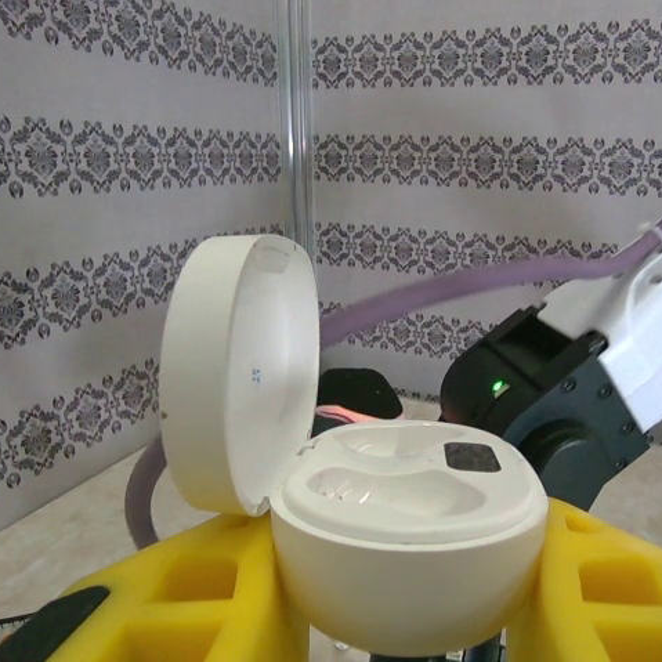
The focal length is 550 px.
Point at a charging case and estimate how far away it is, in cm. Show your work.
Location: (409, 523)
Edge pixels: (168, 307), (506, 623)
Apparent span = sqrt((506 - 168)^2 + (623 - 307)^2) = 463 px
Physical span: about 5.8 cm
Depth = focal length * physical span / apparent span = 550 * 5.8 / 463 = 6.9 cm
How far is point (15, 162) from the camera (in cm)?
48.5
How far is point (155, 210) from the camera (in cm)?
63.8
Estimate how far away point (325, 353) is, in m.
0.952
